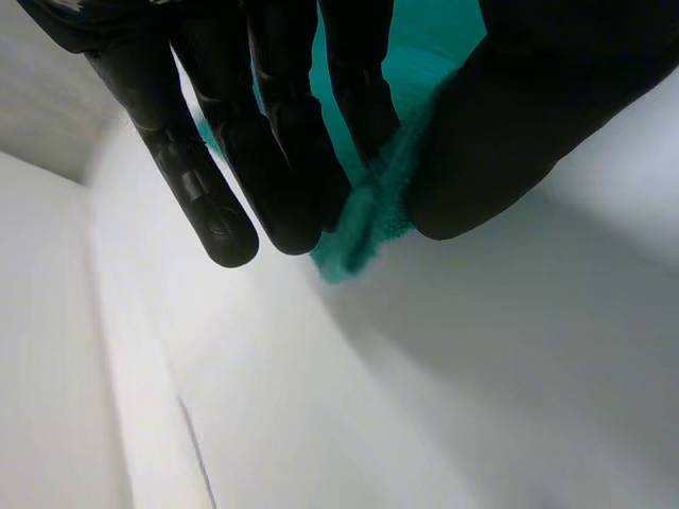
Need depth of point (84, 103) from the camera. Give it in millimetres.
623mm
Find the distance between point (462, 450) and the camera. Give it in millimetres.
152mm
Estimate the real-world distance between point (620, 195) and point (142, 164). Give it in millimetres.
495mm
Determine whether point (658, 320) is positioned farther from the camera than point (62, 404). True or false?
false
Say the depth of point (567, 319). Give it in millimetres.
144mm
